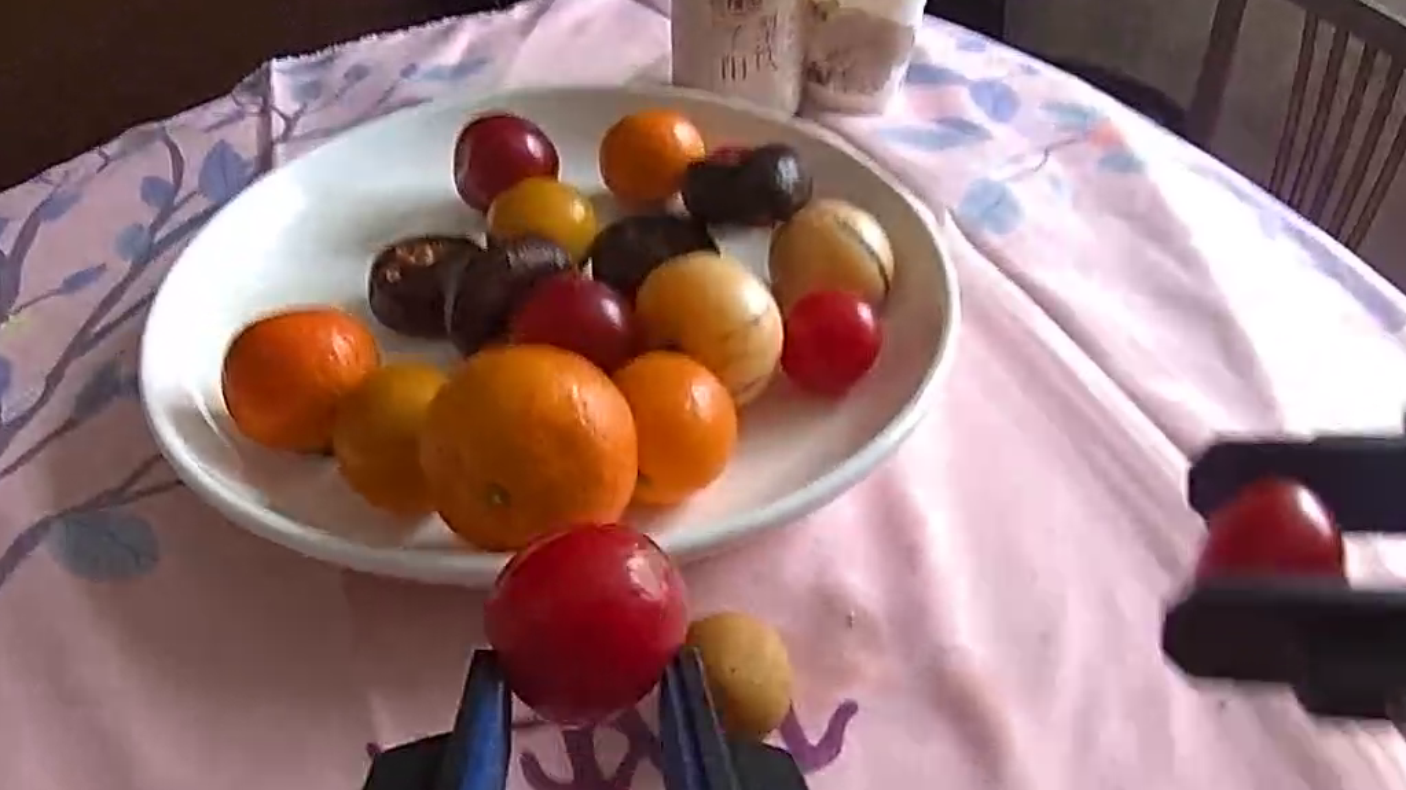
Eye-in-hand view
Q: What displacement of the red tomato @ (588, 621), in camera-frame left/right, up/down and forward/back, would make it coincide with the can @ (735, 14)? Roughly is fine.
A: right by 7 cm; up by 22 cm; forward by 22 cm
Q: Say whether the white plate @ (265, 282) appears up or down from the paper cup @ (859, 17) in the image.
A: down
Q: which direction does the white plate @ (265, 282) have to move sideways to be centered in the pic?
A: right
